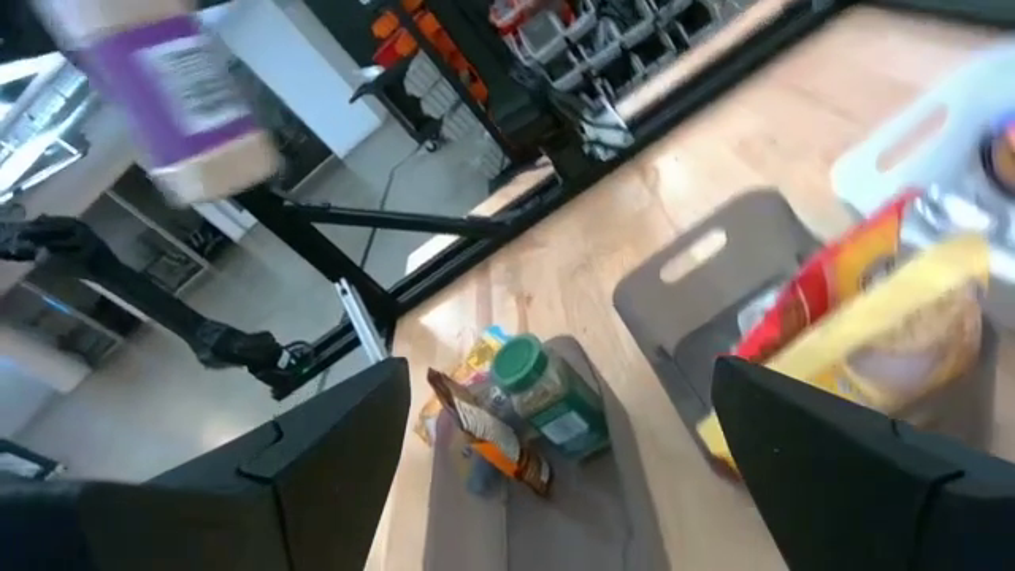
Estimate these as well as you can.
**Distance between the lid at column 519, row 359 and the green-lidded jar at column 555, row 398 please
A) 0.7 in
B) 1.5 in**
B) 1.5 in

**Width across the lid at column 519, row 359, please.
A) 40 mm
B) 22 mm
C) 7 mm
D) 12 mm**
A) 40 mm

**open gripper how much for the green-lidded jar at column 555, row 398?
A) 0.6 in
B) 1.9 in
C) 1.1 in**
B) 1.9 in

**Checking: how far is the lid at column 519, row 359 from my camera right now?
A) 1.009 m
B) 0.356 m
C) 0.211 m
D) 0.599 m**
B) 0.356 m

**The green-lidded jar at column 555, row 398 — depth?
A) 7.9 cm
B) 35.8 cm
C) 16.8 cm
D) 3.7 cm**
B) 35.8 cm

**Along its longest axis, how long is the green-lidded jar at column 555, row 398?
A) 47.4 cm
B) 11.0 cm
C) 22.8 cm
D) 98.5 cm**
B) 11.0 cm

